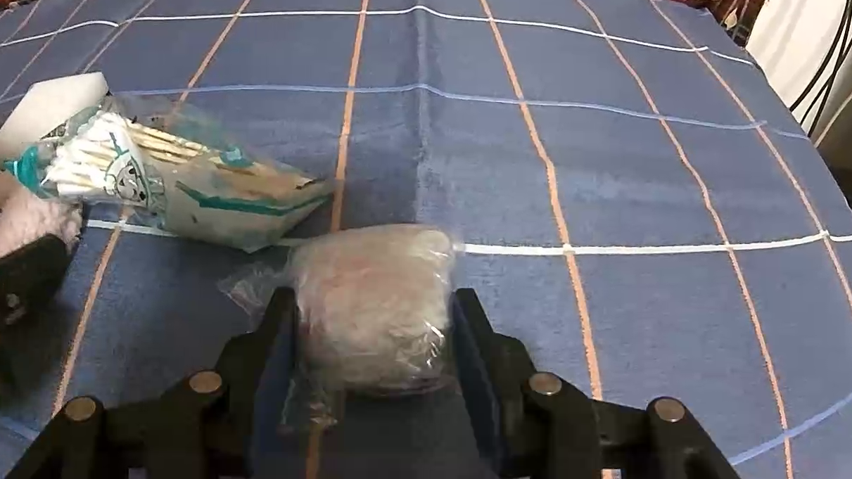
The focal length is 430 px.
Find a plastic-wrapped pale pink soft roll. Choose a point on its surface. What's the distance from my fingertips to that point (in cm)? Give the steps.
Where the fingertips would meet: at (375, 307), depth ≈ 12.9 cm
Plastic-wrapped pale pink soft roll: at (372, 289), depth ≈ 11.3 cm
Ahead = object depth - fingertip depth = 11.3 - 12.9 = -1.6 cm
Right of the fingertips ≈ -0.1 cm
Down from the fingertips ≈ -1.0 cm
Distance = sqrt(ahead^2 + right^2 + down^2) = sqrt((-1.6)^2 + (-0.1)^2 + (-1.0)^2) = 1.9 cm
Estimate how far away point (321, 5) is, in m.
0.286
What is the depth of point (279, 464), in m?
0.103
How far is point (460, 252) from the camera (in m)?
0.151
